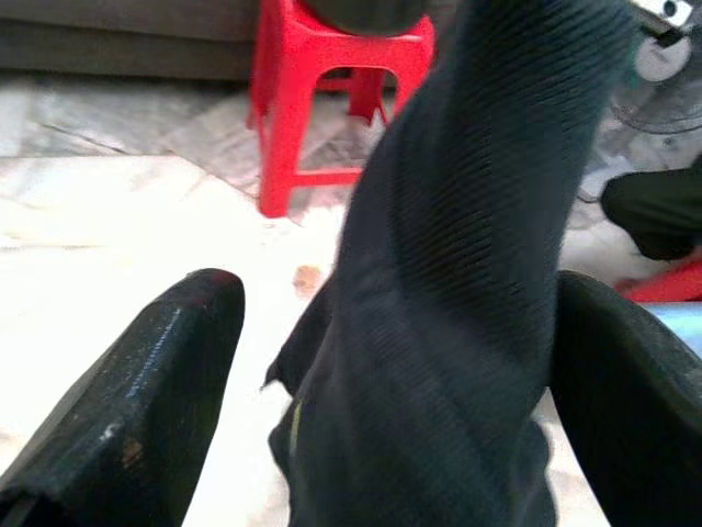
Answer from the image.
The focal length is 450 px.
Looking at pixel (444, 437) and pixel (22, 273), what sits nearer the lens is pixel (444, 437).
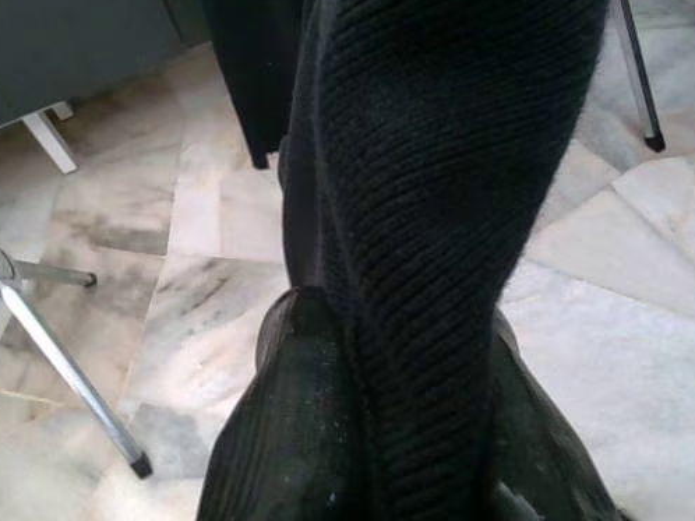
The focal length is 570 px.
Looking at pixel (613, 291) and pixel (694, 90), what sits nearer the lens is pixel (613, 291).
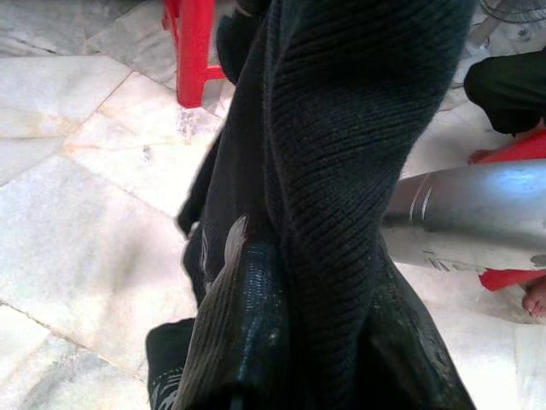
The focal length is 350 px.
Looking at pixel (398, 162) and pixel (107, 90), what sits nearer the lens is pixel (398, 162).
